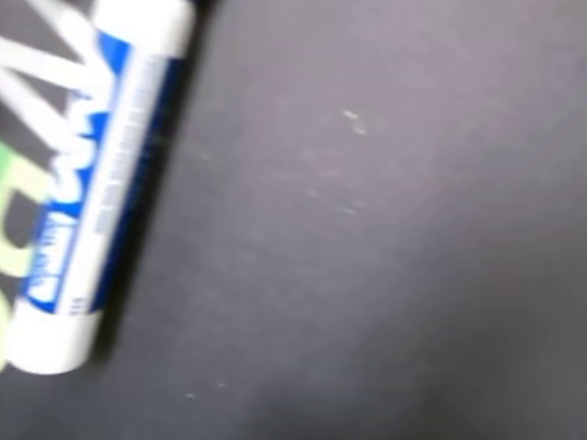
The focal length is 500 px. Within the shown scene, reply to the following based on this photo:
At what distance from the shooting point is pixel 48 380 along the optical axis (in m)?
0.148

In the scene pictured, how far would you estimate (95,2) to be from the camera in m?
0.118

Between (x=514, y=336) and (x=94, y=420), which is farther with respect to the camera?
(x=94, y=420)

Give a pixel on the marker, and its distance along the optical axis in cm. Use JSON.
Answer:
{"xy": [91, 186], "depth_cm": 10.9}

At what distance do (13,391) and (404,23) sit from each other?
0.147 metres

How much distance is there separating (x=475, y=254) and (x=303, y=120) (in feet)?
0.163

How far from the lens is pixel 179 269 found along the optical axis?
13.0 centimetres

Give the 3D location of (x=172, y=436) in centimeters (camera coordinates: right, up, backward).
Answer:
(-3.5, -6.2, -14.4)

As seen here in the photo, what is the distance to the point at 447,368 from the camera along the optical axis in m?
0.121

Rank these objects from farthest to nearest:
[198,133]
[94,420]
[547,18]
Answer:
[94,420] → [198,133] → [547,18]

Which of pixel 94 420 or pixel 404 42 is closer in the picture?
pixel 404 42

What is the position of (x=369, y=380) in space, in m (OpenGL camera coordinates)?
(0.020, -0.042, -0.127)

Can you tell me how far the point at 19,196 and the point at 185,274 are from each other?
47 millimetres

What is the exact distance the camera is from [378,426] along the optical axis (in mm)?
129

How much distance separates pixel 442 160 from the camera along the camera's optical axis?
0.109m

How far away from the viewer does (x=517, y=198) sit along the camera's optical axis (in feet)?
0.354

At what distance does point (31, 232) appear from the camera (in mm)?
136

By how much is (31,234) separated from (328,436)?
9.5cm
